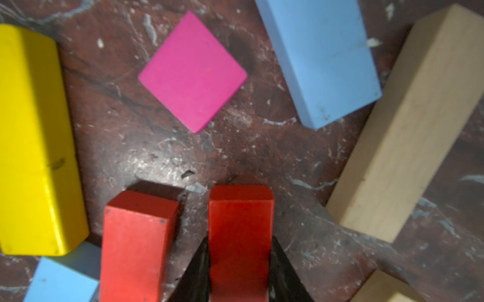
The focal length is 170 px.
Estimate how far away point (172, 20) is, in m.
0.073
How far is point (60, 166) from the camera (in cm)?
7.7
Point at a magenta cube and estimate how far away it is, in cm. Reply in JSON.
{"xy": [192, 72], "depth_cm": 6.4}
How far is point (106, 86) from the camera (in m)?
0.078
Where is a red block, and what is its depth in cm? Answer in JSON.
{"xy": [239, 224], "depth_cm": 7.7}
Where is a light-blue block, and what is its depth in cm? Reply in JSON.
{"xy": [322, 57], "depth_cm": 6.3}
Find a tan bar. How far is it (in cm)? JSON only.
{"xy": [408, 125], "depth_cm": 6.9}
